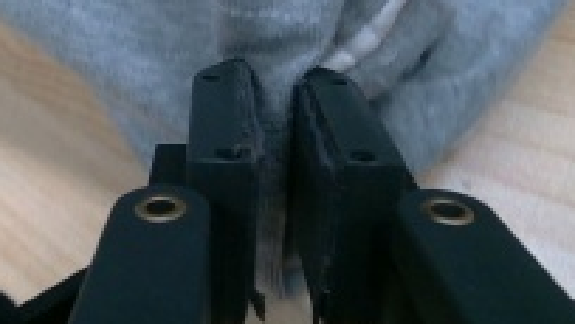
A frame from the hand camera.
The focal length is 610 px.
Prompt: How far apart are the spot at (472, 142) and the cloth @ (271, 102) in real space, point to point? In centimetres, please.
Response: 4.3cm

Prompt: depth of the cloth @ (271, 102)
In centimetres, please.
Response: 11.2cm

Prompt: 7cm: is the spot at (280, 283) farther than that from the camera?
Response: yes

Prompt: What's the distance to the spot at (119, 164) from the camera position? In centimetres, please.
Response: 12.3cm

Prompt: How far is the spot at (570, 83) from where the picture was taken? In centimetres, please.
Response: 14.6cm

Prompt: What distance separates the spot at (167, 102) from the camera? In centimetres, please.
Response: 11.5cm

Prompt: I want to know how far the spot at (29, 167) is from the camera. In centimetres, please.
Response: 12.9cm

